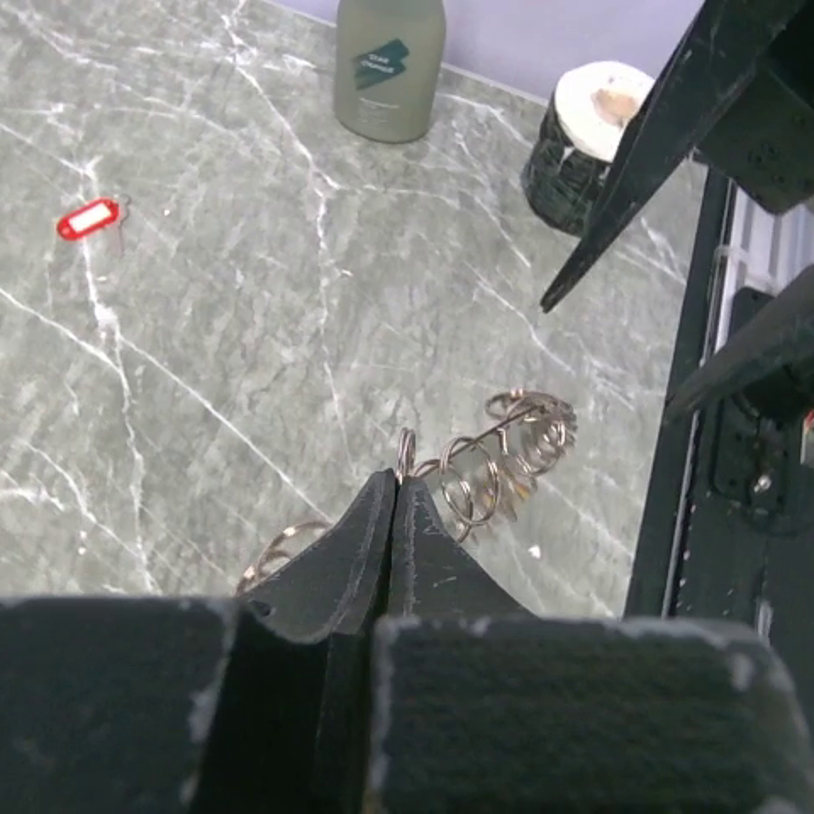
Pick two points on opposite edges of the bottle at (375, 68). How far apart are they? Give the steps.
Actual span ~ 8.3 cm
Edges: (337, 67), (439, 72)
Span in the image = sqrt((439 - 337)**2 + (72 - 67)**2) = 102 px
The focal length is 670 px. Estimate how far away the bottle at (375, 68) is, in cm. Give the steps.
Depth = focal length * actual span / span in the image = 670 * 8.3 / 102 = 54.5 cm
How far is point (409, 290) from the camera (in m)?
0.541
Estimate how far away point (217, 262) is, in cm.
52.4
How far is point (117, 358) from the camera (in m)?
0.482
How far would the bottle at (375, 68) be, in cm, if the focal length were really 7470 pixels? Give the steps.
Depth = focal length * actual span / span in the image = 7470 * 8.3 / 102 = 607.9 cm
